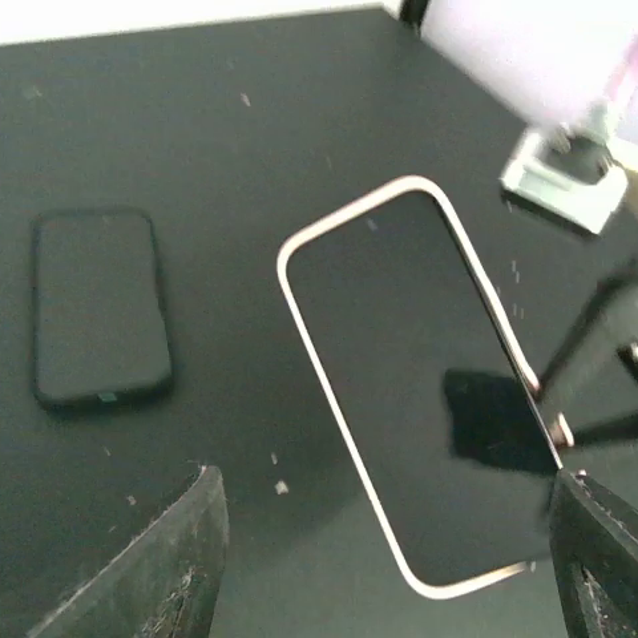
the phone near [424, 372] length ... 15.1 cm
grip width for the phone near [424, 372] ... 7.5 cm
